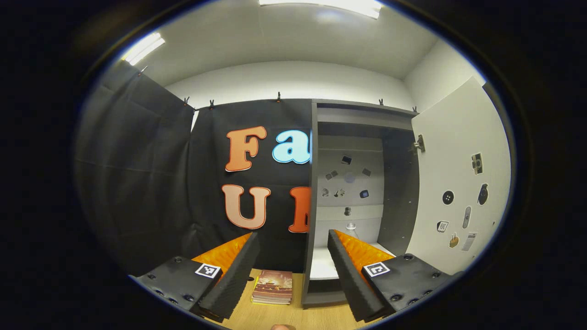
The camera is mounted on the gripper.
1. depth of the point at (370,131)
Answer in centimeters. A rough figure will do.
approximately 51 centimeters
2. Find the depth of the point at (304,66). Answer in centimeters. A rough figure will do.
approximately 158 centimeters
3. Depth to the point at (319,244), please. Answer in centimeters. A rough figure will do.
approximately 62 centimeters
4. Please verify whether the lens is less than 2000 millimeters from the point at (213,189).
yes
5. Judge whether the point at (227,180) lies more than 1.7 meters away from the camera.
no
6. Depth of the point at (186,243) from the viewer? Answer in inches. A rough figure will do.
approximately 28 inches
